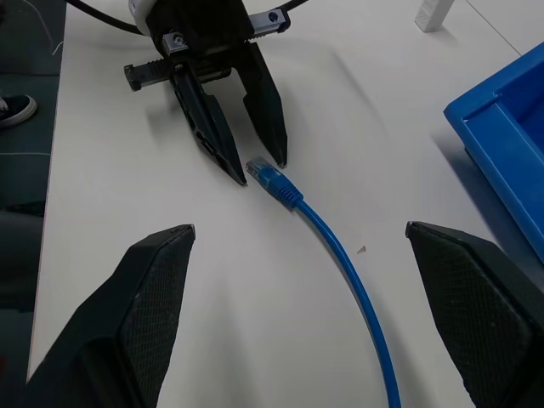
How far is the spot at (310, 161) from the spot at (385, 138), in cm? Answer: Somewhere around 6.4 centimetres.
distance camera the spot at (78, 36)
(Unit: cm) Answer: It's 26.2 centimetres away.
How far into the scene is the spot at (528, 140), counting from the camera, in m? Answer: Roughly 0.185 metres.
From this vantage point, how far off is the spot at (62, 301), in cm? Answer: The spot at (62, 301) sits about 17.2 centimetres away.
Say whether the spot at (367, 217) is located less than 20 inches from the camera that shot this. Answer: yes
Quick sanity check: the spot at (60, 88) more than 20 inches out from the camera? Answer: no
